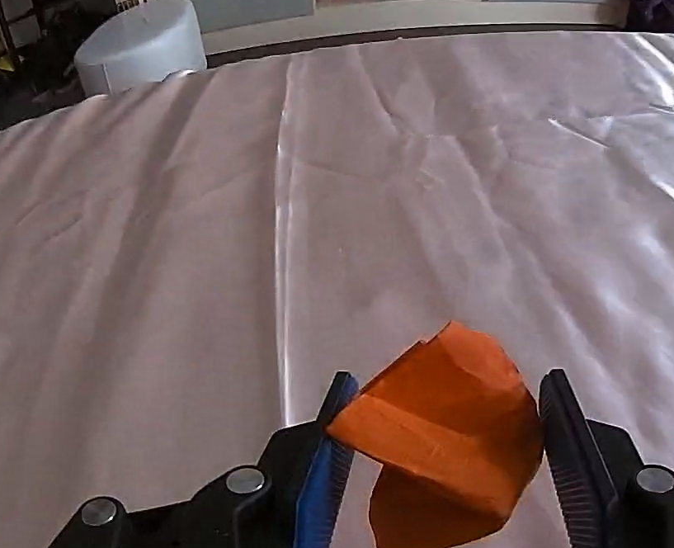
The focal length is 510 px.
Q1. how far away is the orange folded paper located at (x=444, y=427) from the spot at pixel (x=525, y=24)
Give it in cm.
A1. about 155 cm

Q2. How far is the spot at pixel (x=502, y=287) away from the spot at pixel (x=256, y=421), in cm?
A2. about 13 cm

Q3. Tell me which of the spot at pixel (x=126, y=290) and the orange folded paper located at (x=444, y=427) is more distant from the lens.
A3. the spot at pixel (x=126, y=290)

